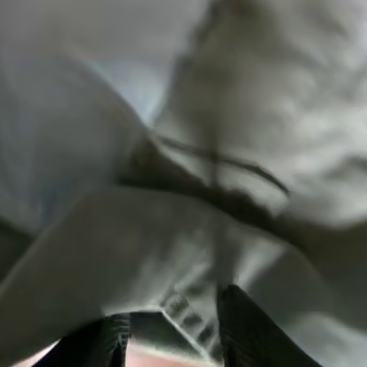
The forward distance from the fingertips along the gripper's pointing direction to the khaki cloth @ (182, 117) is 0.033m.
